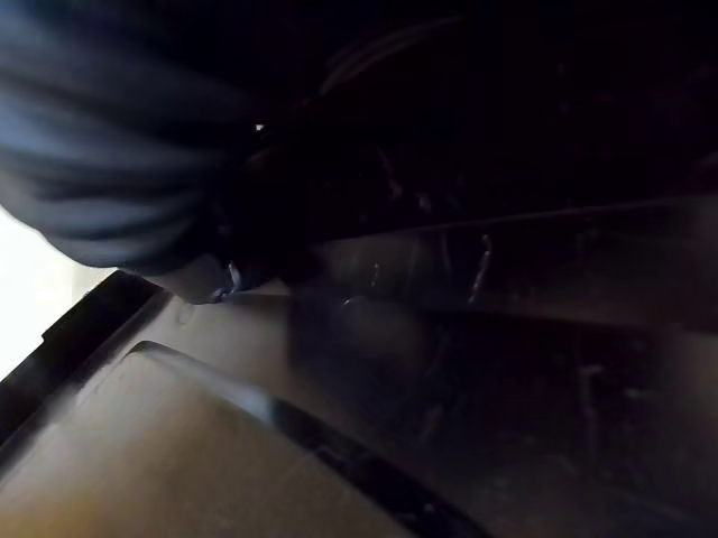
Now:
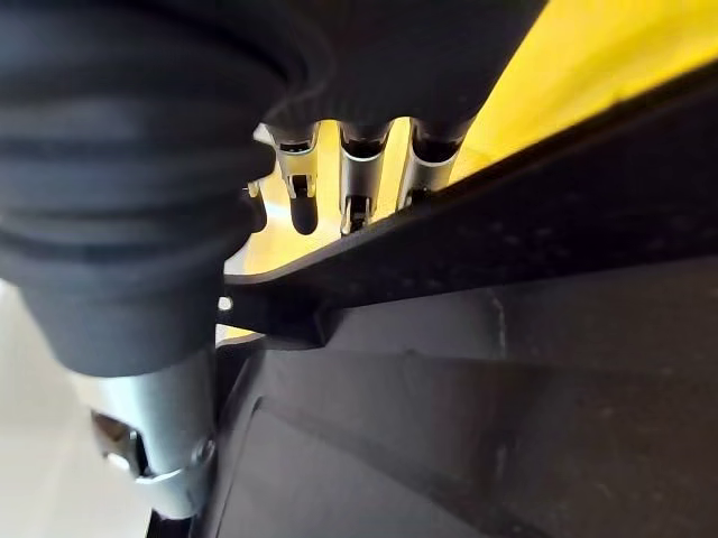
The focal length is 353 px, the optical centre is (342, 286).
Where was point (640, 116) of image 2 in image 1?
on the gripper
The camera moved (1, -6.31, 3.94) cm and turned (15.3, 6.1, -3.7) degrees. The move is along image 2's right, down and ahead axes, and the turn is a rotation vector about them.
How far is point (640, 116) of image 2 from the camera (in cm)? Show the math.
Match in image 1: it moves with the camera, so can't triangulate
Depth ≈ 5.0 cm
